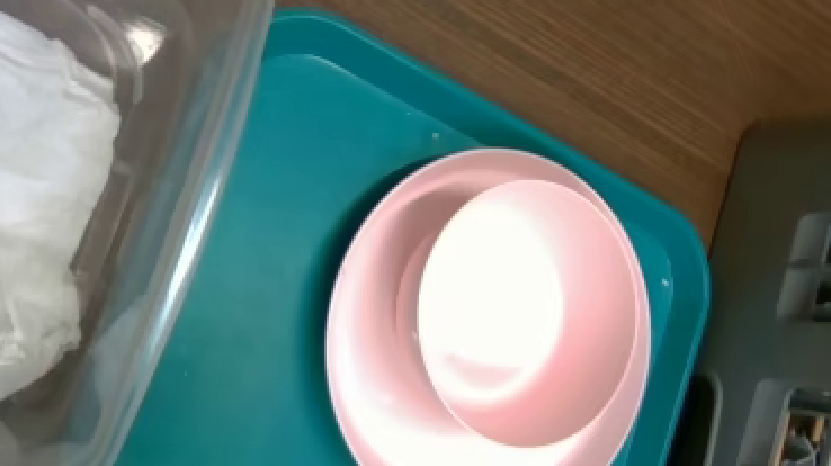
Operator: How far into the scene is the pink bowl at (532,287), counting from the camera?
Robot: 38.0 cm
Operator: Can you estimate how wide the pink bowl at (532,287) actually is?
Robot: 11.3 cm
